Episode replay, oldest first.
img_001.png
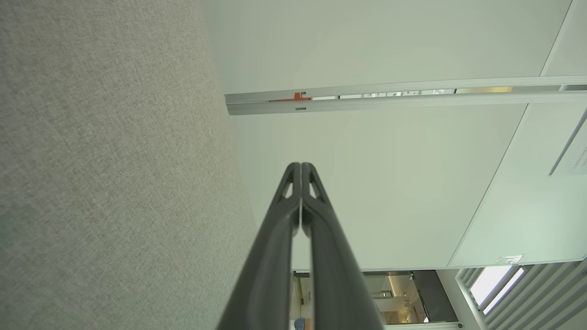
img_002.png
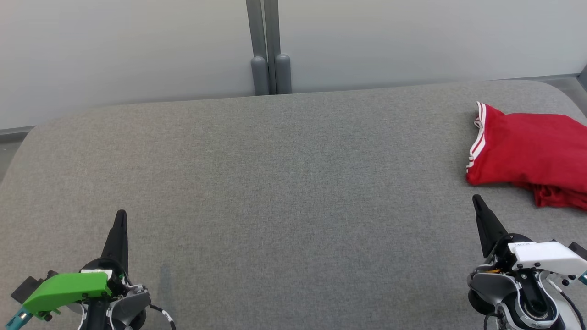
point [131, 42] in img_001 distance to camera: 18 cm
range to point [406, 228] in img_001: 109 cm
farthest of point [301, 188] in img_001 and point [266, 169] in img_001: point [266, 169] in img_001
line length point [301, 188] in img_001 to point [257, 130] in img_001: 74 cm
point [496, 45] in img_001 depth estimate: 63 cm
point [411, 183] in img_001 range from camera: 93 cm
